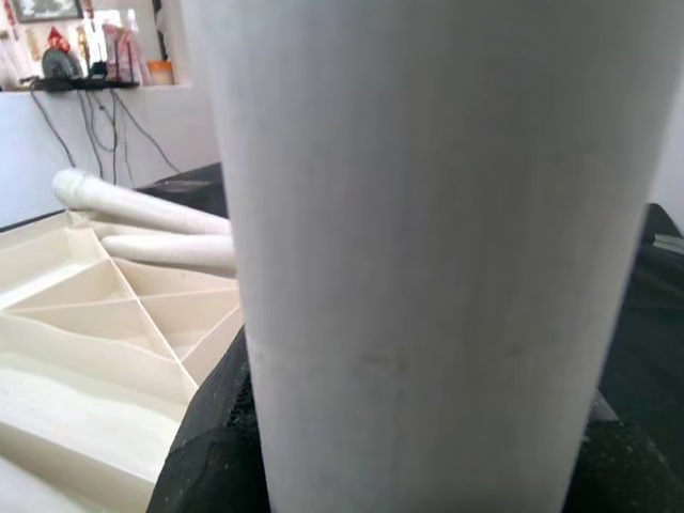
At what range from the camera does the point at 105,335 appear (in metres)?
0.287

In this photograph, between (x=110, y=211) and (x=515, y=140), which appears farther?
(x=110, y=211)

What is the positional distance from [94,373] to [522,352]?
0.920 ft

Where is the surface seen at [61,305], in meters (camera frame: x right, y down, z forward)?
(-0.215, 0.041, 0.330)

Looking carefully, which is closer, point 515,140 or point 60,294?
point 515,140

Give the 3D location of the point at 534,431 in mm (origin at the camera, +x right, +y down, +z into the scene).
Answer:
(26, 24, 58)

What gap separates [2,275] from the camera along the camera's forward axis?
0.390 metres

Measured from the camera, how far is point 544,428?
0.192 feet

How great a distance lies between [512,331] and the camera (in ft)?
0.165

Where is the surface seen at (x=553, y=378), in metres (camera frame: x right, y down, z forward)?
(0.027, 0.016, 0.055)

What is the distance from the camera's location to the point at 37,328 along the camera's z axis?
286 millimetres

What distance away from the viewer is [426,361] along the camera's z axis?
0.169 ft

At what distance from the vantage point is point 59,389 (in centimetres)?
25.5

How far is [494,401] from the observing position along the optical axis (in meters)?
0.054

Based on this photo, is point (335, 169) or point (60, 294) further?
point (60, 294)

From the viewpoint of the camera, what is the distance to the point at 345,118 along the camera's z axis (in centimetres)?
4.3

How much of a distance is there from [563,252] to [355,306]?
0.078 ft

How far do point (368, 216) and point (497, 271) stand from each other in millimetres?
15

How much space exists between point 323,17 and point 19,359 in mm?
325

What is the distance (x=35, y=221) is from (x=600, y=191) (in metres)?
0.548
